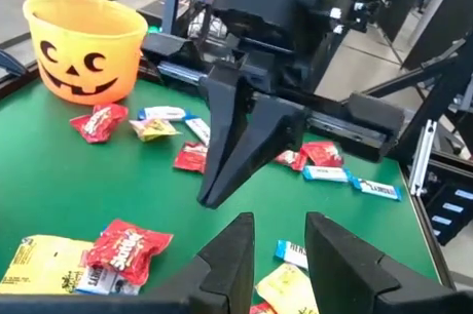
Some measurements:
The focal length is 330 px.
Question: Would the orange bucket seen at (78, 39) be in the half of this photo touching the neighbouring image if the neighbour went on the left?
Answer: Yes

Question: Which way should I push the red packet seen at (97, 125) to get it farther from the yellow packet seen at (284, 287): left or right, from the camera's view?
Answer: Left

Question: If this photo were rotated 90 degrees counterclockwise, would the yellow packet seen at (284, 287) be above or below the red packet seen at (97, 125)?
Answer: Above

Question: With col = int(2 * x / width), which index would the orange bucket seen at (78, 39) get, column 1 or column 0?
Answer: Column 0

